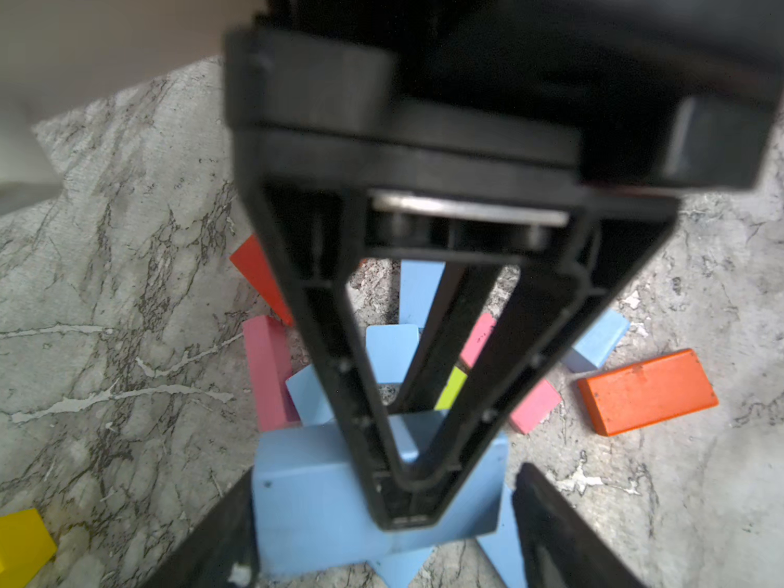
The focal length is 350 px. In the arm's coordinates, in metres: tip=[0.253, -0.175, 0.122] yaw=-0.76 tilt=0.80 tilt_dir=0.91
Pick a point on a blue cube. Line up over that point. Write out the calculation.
Blue cube: at (418, 294)
Spot straight below the gripper: (386, 478)
Offset right in the image ~ 0.010 m
Offset up in the image ~ 0.078 m
Image right, in the arm's axes = (cos(yaw), sin(yaw)) = (cos(-0.76), sin(-0.76)) = (0.725, -0.689)
Image up, in the arm's axes = (-sin(yaw), cos(yaw)) = (0.689, 0.725)
Move = offset right * image right + offset up * image up = 0.010 * (0.725, -0.689) + 0.078 * (0.689, 0.725) = (0.061, 0.050) m
New position = tip + move = (0.253, -0.175) + (0.061, 0.050) = (0.314, -0.125) m
Length of the move = sqrt(0.061**2 + 0.050**2) = 0.079 m
Lined up before the move (within 0.02 m)? 0.079 >= 0.02, so no
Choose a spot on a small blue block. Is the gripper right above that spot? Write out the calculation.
Small blue block: at (595, 346)
Spot straight below the gripper: (386, 478)
Offset right in the image ~ 0.099 m
Offset up in the image ~ 0.046 m
Image right, in the arm's axes = (cos(yaw), sin(yaw)) = (cos(-0.76), sin(-0.76)) = (0.725, -0.689)
Image up, in the arm's axes = (-sin(yaw), cos(yaw)) = (0.689, 0.725)
Move = offset right * image right + offset up * image up = 0.099 * (0.725, -0.689) + 0.046 * (0.689, 0.725) = (0.103, -0.035) m
New position = tip + move = (0.253, -0.175) + (0.103, -0.035) = (0.356, -0.210) m
Length of the move = sqrt(0.103**2 + (-0.035)**2) = 0.109 m
Lined up (within 0.02 m)? 0.109 >= 0.02, so no
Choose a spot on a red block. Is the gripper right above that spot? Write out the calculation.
Red block: at (269, 359)
Spot straight below the gripper: (386, 478)
Offset right in the image ~ -0.074 m
Offset up in the image ~ 0.041 m
Image right, in the arm's axes = (cos(yaw), sin(yaw)) = (cos(-0.76), sin(-0.76)) = (0.725, -0.689)
Image up, in the arm's axes = (-sin(yaw), cos(yaw)) = (0.689, 0.725)
Move = offset right * image right + offset up * image up = -0.074 * (0.725, -0.689) + 0.041 * (0.689, 0.725) = (-0.025, 0.081) m
New position = tip + move = (0.253, -0.175) + (-0.025, 0.081) = (0.228, -0.094) m
Length of the move = sqrt((-0.025)**2 + 0.081**2) = 0.085 m
Lined up (within 0.02 m)? 0.085 >= 0.02, so no
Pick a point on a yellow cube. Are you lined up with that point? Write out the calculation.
Yellow cube: at (9, 547)
Spot straight below the gripper: (386, 478)
Offset right in the image ~ -0.211 m
Offset up in the image ~ -0.048 m
Image right, in the arm's axes = (cos(yaw), sin(yaw)) = (cos(-0.76), sin(-0.76)) = (0.725, -0.689)
Image up, in the arm's axes = (-sin(yaw), cos(yaw)) = (0.689, 0.725)
Move = offset right * image right + offset up * image up = -0.211 * (0.725, -0.689) + (-0.048) * (0.689, 0.725) = (-0.186, 0.111) m
New position = tip + move = (0.253, -0.175) + (-0.186, 0.111) = (0.067, -0.064) m
Length of the move = sqrt((-0.186)**2 + 0.111**2) = 0.217 m
Lined up (within 0.02 m)? 0.217 >= 0.02, so no
